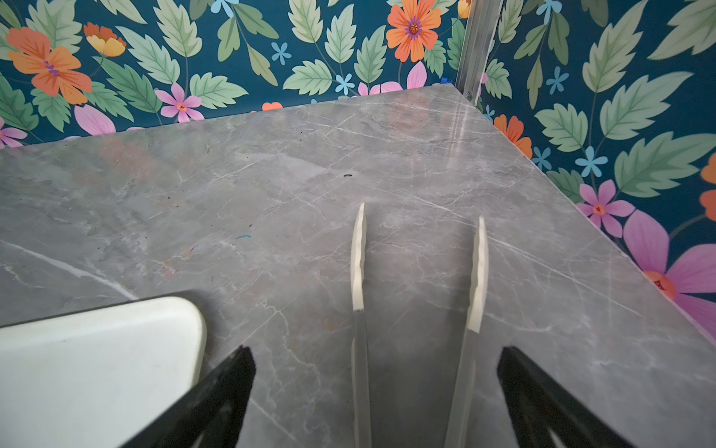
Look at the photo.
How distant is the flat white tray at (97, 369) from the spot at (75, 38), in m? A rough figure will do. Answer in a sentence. The straight-line distance between the spot at (75, 38) and the flat white tray at (97, 369) is 0.39 m.
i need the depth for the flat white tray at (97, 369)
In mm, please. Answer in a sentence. Relative to the camera, the flat white tray at (97, 369) sits at a depth of 159 mm.
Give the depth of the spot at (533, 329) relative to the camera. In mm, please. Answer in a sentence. Measured from the camera, the spot at (533, 329) is 172 mm away.
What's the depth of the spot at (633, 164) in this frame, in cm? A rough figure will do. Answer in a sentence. In this image, the depth of the spot at (633, 164) is roughly 24 cm.
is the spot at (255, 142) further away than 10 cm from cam Yes
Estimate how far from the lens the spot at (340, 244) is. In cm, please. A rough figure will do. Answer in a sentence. The spot at (340, 244) sits 22 cm from the camera.
